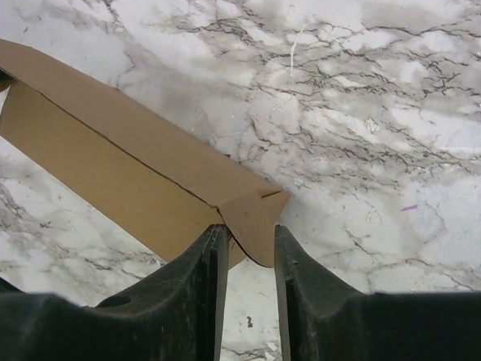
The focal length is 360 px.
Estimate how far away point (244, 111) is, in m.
0.284
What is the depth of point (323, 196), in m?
0.271
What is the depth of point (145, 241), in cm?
20.9
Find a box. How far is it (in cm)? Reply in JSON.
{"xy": [220, 194], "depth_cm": 17.5}
